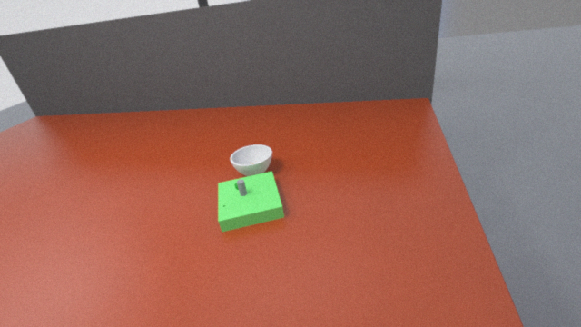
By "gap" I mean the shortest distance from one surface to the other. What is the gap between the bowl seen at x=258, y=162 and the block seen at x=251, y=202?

0.010 metres.

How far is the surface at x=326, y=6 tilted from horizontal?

90°.

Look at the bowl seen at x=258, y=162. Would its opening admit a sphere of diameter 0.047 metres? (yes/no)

Yes.

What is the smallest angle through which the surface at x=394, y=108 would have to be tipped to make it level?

0°.

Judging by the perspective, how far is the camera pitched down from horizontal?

30°.

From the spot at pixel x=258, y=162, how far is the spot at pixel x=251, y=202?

0.159 metres.

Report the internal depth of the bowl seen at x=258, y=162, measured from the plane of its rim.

0.037 metres.

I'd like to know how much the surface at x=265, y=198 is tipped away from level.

0°.

